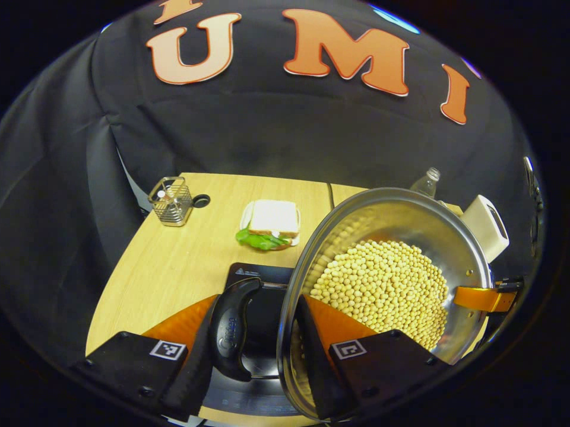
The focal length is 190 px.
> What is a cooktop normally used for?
It is used to heat pots and pans for cooking.
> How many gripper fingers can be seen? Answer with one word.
Two
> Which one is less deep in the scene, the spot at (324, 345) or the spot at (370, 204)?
the spot at (324, 345)
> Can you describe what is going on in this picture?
A two-fingered gripper is at a metal pan of pale, round beans over a light wooden table. Other things sit on the table, including a white item with green leaves and a small wire holder. Behind it hangs dark fabric with big orange letters.
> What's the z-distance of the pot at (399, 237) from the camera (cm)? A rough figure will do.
about 20 centimeters
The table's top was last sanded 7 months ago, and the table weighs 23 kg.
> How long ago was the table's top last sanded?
7 months ago
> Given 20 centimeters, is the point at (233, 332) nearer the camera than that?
yes
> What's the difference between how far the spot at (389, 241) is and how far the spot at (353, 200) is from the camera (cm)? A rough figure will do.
about 5 centimeters
